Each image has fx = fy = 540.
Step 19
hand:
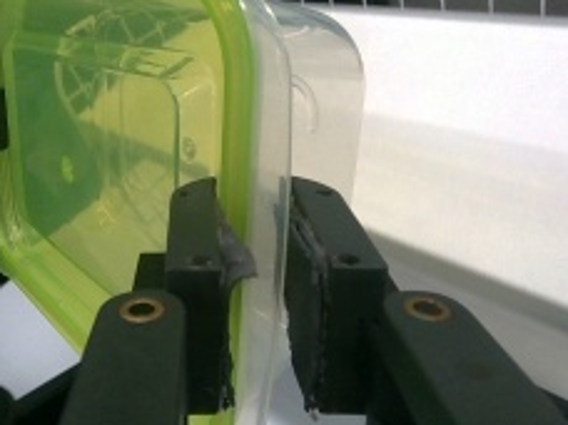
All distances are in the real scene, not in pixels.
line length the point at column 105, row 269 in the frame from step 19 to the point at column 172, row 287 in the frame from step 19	126 millimeters
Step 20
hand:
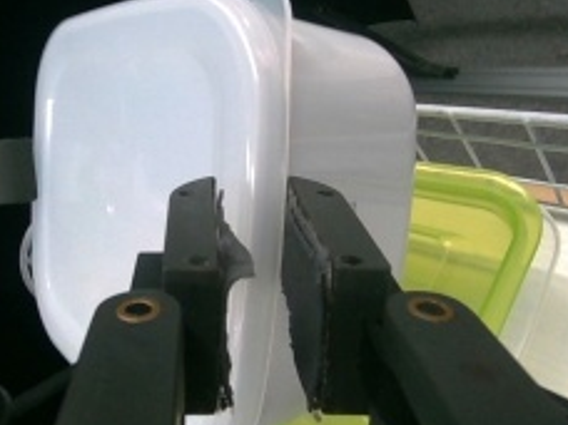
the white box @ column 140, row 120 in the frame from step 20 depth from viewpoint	153 millimeters
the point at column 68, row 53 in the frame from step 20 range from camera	175 millimeters
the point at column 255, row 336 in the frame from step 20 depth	108 millimeters
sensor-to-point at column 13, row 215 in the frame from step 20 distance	1104 millimeters
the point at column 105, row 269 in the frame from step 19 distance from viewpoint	188 millimeters
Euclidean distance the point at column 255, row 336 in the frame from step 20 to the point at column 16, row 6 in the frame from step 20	1139 millimeters
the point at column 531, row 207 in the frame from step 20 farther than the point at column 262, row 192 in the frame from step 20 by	69 millimeters
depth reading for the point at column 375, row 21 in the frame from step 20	1561 millimeters
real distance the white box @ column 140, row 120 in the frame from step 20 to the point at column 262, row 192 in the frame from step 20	66 millimeters
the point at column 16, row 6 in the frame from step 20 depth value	1012 millimeters
